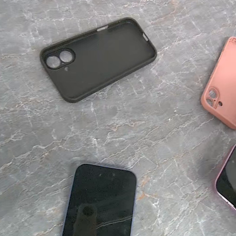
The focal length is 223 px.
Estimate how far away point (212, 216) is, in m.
0.281
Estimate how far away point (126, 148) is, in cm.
27.7
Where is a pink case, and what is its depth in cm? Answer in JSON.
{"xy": [232, 82], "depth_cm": 36.0}
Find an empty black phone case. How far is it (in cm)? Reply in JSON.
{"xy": [97, 59], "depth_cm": 30.1}
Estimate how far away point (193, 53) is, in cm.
35.7
